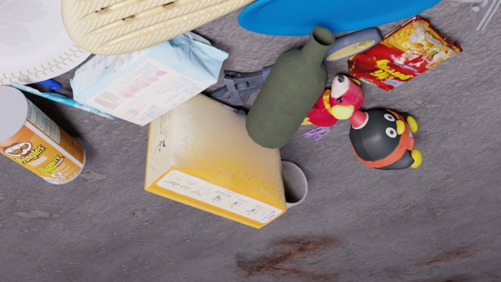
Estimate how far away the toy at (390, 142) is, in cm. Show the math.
Opposite edges: (349, 129), (417, 129)
Physical size across the line of sight ≈ 10.8 cm
Size in the image = 417 - 349 = 68 px
Focal length ≈ 560 px
Distance = focal length × physical size / size in the image = 560 × 10.8 / 68 = 88.9 cm
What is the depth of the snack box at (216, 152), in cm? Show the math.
Opposite edges: (148, 135), (283, 181)
Physical size across the line of sight ≈ 20.0 cm
Size in the image = √((283 - 148)² + (181 - 135)²) = 143 px
Distance = focal length × physical size / size in the image = 560 × 20.0 / 143 = 78.3 cm
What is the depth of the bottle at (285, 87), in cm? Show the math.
Opposite edges: (328, 29), (256, 143)
Physical size across the line of sight ≈ 17.4 cm
Size in the image = √((328 - 256)² + (143 - 29)²) = 135 px
Distance = focal length × physical size / size in the image = 560 × 17.4 / 135 = 72.2 cm
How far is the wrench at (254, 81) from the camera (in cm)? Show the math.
Opposite edges: (209, 93), (379, 41)
Physical size across the line of sight ≈ 24.4 cm
Size in the image = √((379 - 209)² + (93 - 41)²) = 178 px
Distance = focal length × physical size / size in the image = 560 × 24.4 / 178 = 76.8 cm
